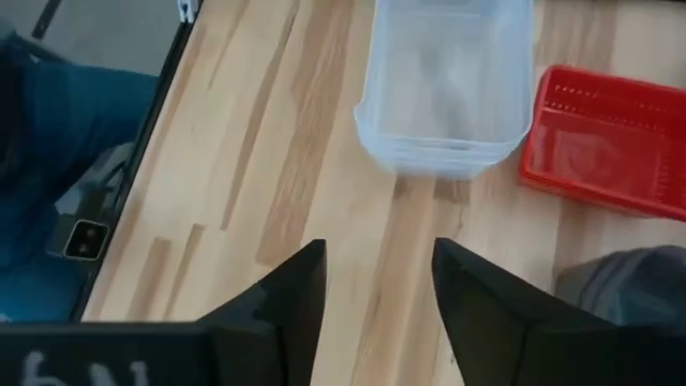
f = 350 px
- How long would a straight line from the point at (x=298, y=25) to the point at (x=279, y=297) be (centimeters)? Roughly is fine.
= 49
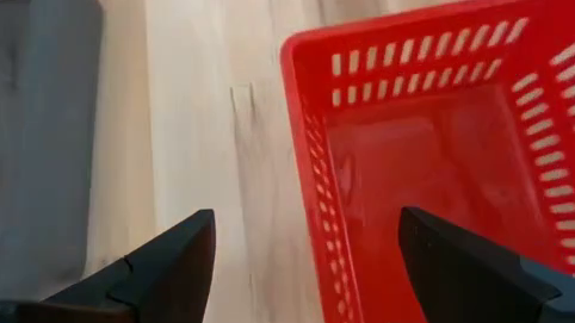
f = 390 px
- How long would a straight line from the point at (x=570, y=294) to the point at (x=94, y=116) be (centimeters)? Roughly is fine.
= 21
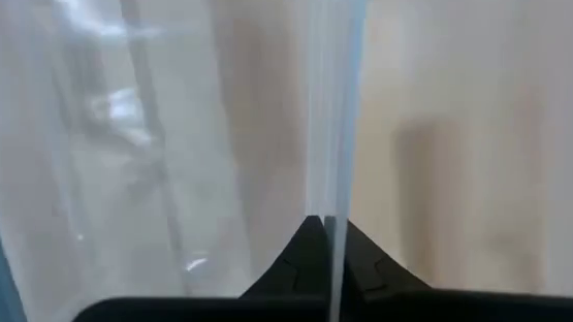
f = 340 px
- How long would a straight line from the point at (x=518, y=31) to the point at (x=53, y=263) be (centimeters)? Roughly is fine.
= 30
